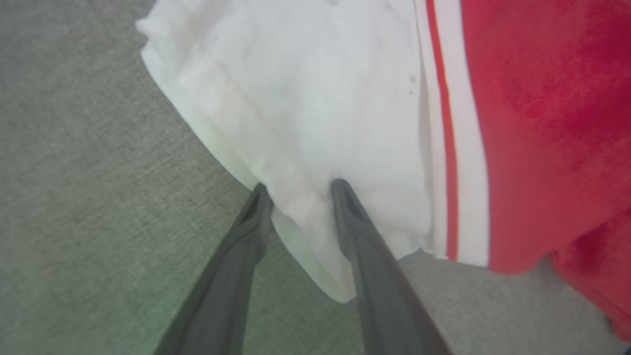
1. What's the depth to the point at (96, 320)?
The depth is 3.1 in.
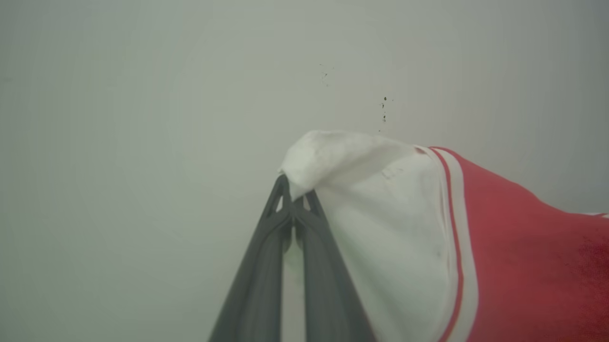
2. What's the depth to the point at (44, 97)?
The depth is 11.2 in.
